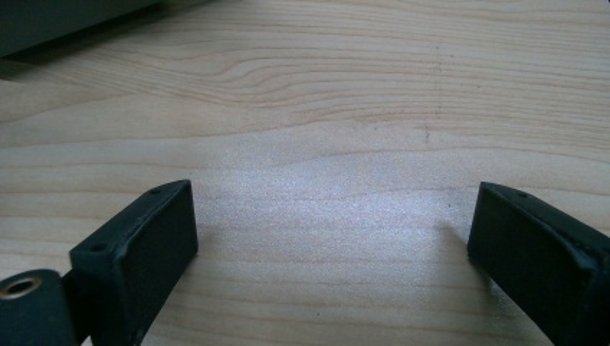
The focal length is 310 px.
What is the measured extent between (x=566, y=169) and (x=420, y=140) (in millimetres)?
56

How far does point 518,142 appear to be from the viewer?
12.7cm

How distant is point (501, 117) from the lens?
0.131 meters

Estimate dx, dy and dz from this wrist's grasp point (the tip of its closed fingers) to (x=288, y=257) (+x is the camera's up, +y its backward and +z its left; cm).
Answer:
(-2.5, -0.4, 1.5)

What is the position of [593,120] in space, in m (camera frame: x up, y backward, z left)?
(0.022, -0.128, -0.119)

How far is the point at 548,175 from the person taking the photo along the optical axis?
0.395 ft

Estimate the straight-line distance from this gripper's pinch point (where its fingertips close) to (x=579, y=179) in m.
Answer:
0.097

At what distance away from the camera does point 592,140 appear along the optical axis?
0.409 feet

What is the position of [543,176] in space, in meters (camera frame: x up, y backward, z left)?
(-0.001, -0.121, -0.093)

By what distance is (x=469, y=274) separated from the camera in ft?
0.328

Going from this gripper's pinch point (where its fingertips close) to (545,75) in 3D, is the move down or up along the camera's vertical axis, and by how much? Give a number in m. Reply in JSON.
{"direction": "up", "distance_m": 0.049}

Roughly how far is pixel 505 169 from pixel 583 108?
0.045 meters

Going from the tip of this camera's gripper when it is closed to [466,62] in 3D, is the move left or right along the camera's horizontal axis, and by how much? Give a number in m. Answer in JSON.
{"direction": "right", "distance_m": 0.066}

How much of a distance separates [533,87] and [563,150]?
31 mm

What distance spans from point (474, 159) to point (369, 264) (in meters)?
0.061

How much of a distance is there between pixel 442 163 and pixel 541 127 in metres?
0.044

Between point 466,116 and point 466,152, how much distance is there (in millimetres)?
17

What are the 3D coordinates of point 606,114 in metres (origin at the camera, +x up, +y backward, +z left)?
(0.024, -0.129, -0.125)

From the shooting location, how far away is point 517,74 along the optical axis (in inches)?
5.44

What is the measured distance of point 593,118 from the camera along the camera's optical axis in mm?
128

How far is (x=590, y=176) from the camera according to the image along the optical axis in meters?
0.120

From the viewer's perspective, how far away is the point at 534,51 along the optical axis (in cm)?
14.3
